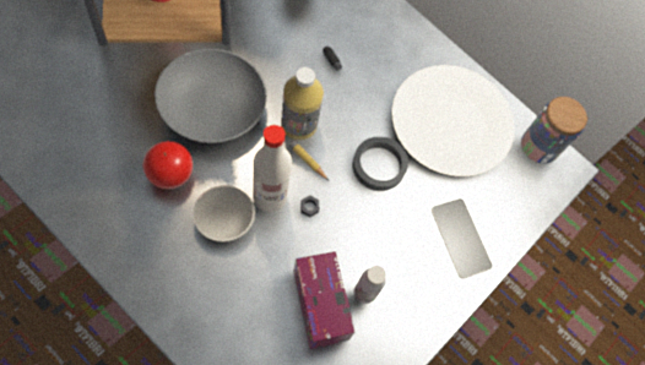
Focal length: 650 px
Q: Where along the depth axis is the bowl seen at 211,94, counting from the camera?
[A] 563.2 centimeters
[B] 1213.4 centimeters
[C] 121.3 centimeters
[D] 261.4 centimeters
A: [C]
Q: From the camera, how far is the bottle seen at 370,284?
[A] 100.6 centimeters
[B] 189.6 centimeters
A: [A]
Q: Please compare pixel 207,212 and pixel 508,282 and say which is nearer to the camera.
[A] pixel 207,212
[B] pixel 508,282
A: [A]
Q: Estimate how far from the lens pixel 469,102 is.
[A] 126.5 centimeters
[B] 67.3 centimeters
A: [A]
